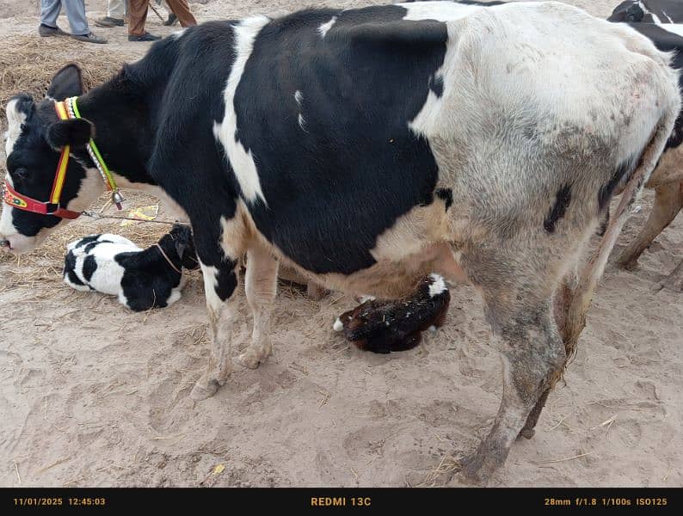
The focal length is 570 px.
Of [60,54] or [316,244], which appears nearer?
[316,244]

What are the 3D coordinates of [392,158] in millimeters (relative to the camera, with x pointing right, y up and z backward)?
(246, 477, -2717)

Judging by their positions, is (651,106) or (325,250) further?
(325,250)

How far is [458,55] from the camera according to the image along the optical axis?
2.56 m

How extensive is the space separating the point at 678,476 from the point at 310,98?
3.10 m

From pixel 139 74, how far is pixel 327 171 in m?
1.47

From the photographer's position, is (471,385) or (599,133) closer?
(599,133)

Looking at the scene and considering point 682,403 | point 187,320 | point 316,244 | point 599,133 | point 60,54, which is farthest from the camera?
point 60,54

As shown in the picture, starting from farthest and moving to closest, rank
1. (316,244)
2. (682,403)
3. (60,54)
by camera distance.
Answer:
(60,54), (682,403), (316,244)

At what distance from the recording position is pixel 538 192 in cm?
255

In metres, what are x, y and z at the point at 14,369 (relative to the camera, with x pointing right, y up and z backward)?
(-2.45, -0.83, -4.24)

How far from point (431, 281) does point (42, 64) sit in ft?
19.3

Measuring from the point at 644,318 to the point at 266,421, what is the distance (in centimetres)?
337

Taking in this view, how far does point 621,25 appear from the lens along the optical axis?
295 cm

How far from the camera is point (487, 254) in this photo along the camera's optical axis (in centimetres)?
274

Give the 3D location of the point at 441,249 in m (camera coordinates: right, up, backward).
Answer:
(0.53, 0.04, -2.98)

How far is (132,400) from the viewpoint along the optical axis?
13.1ft

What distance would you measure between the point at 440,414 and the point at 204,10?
10.7 meters

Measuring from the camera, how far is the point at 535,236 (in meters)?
2.66

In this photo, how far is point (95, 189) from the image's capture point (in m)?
3.86

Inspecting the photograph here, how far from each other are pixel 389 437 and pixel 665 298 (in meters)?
3.12

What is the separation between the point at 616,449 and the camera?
3.62 metres

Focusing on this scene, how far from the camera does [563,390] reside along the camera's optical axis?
4094 millimetres
